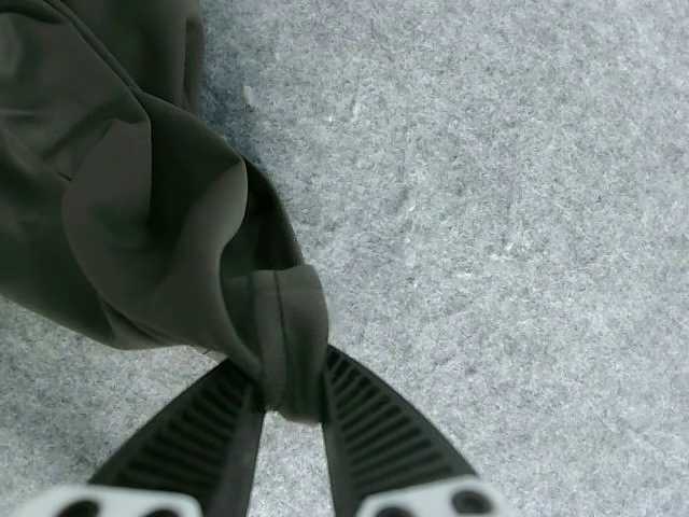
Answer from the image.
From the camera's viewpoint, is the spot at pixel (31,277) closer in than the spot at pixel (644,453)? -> yes
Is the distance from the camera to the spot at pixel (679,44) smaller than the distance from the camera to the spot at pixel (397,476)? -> no
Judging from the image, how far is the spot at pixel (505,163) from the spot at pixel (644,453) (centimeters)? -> It's about 17.8 cm.
